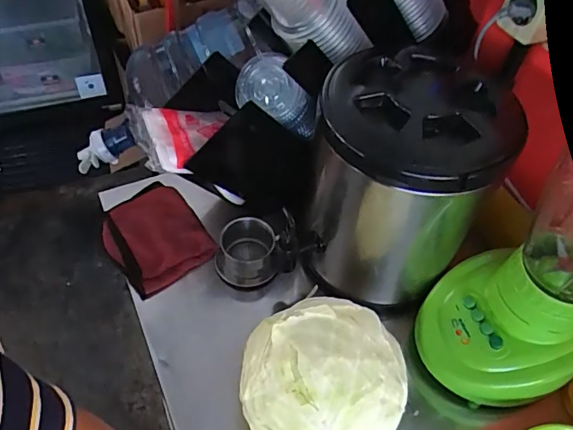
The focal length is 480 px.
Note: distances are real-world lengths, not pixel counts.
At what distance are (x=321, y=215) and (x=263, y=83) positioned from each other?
196 mm

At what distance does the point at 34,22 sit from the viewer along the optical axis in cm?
136.2

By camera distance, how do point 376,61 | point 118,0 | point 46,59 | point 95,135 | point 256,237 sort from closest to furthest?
point 376,61 → point 256,237 → point 95,135 → point 118,0 → point 46,59

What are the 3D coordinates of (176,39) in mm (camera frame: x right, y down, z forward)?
(-203, -324, 886)

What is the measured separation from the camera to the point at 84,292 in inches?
59.65

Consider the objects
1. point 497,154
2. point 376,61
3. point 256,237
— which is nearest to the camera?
point 497,154

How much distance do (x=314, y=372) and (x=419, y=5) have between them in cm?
44.5

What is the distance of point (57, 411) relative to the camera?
311 mm

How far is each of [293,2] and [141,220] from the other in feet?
1.25

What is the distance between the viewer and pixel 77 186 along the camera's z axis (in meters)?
1.71

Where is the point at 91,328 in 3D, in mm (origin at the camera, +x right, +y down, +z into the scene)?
(-555, 323, 1359)

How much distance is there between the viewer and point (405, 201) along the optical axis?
0.54 m

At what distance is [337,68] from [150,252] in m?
0.37

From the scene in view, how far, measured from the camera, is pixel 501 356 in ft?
1.77

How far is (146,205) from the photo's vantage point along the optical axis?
727 millimetres

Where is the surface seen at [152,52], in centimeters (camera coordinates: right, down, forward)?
(-24.8, -29.9, 88.3)

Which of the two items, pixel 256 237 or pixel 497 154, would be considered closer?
pixel 497 154

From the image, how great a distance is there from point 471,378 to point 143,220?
49.8cm

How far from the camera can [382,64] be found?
553 mm

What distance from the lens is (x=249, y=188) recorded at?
0.69m

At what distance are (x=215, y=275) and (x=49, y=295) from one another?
102.9 cm

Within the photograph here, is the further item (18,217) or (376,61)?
(18,217)

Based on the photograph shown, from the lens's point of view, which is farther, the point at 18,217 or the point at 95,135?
the point at 18,217
